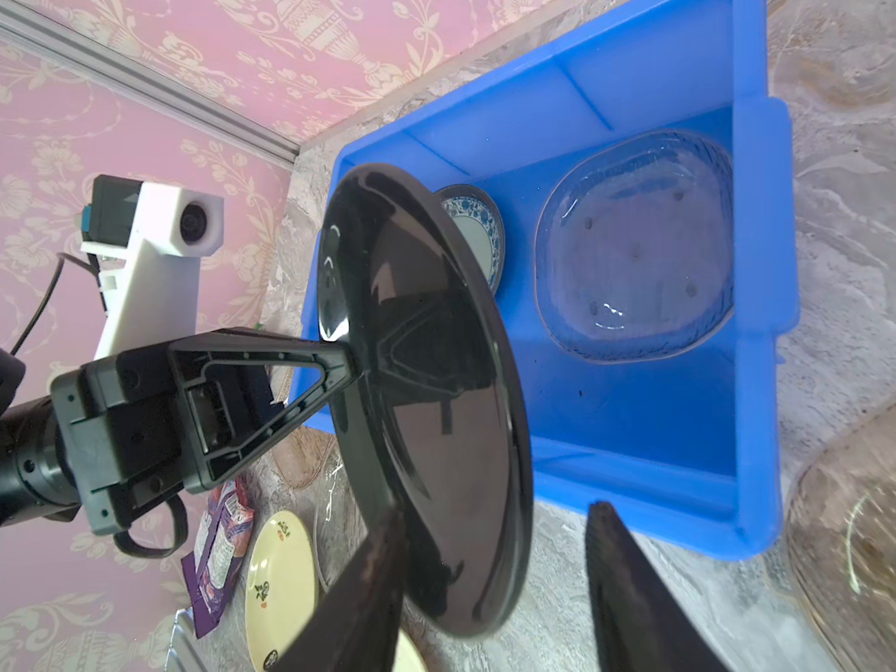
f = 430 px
[INFO] lens-to-blue plastic bin at (656,436) distance: 259 millimeters
[INFO] the black plate at (429,412) depth along approach from the gripper tips: 56 millimeters
[INFO] L/R offset from the gripper to the blue plastic bin at (656,436): 102 millimeters to the right
[INFO] the black plate at (429,412) lateral offset from jaws: 21 millimeters to the left
